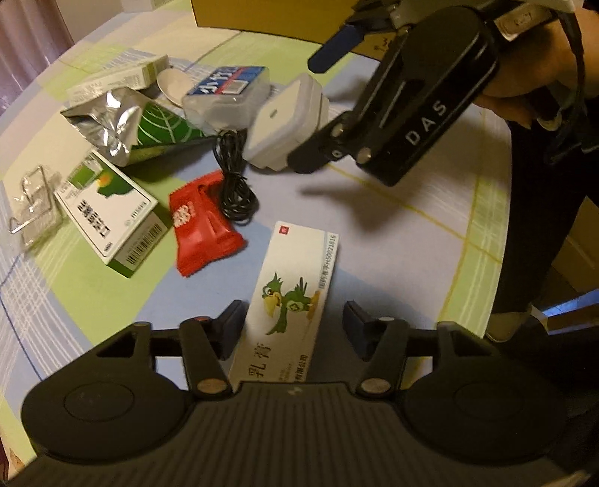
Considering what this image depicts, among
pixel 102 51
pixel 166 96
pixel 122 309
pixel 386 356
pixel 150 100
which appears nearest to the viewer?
pixel 386 356

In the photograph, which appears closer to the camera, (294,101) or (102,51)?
(294,101)

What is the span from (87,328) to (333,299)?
0.183m

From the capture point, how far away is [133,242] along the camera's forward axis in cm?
16.3

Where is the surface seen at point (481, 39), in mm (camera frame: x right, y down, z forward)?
(67, -72, 64)

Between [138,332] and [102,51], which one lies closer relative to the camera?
[138,332]

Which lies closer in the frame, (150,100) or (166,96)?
(150,100)

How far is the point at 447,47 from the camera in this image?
7.6 centimetres

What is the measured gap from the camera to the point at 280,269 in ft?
0.500

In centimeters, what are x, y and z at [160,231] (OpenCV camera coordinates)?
(-9.6, -0.6, 18.3)

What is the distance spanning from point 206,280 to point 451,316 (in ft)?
0.552

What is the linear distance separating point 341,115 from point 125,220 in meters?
0.147

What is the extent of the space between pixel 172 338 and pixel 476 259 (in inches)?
8.11

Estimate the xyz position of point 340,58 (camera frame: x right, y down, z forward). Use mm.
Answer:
(35, -140, 182)

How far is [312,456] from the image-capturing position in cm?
4.0

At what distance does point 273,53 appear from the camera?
11.23 inches

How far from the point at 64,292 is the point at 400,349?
0.793 feet

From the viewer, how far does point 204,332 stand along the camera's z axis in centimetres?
8.8

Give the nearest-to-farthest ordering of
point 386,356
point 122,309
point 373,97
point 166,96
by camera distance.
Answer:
point 386,356
point 373,97
point 122,309
point 166,96

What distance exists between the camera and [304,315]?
0.468 ft

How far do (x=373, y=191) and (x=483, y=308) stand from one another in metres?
0.123

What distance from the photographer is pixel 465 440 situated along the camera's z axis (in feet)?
0.120

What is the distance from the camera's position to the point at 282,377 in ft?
0.424
